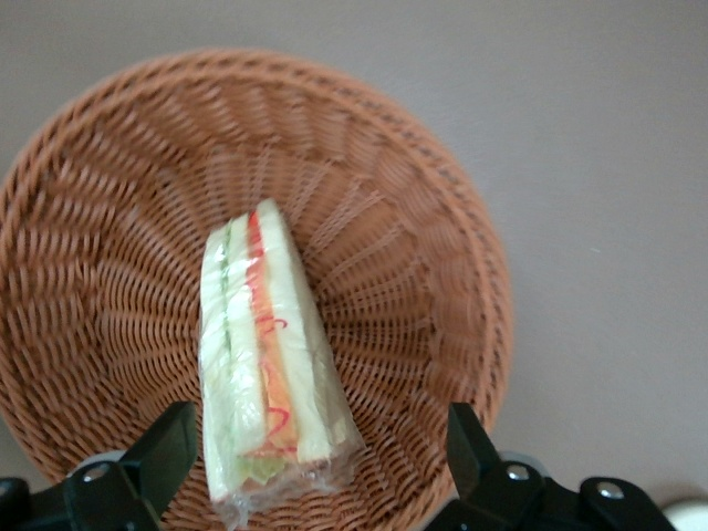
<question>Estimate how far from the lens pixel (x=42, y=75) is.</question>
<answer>26.0 cm</answer>
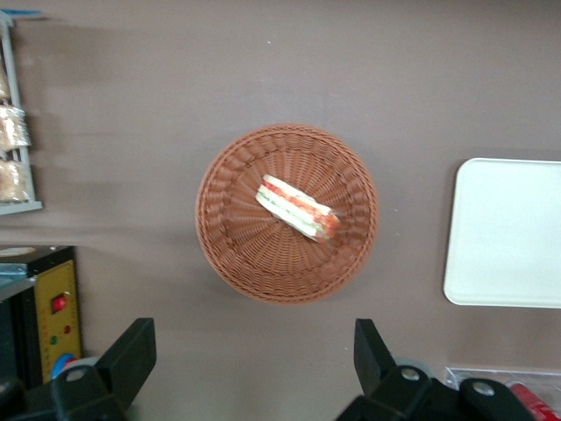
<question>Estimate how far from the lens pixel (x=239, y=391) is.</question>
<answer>63.2 cm</answer>
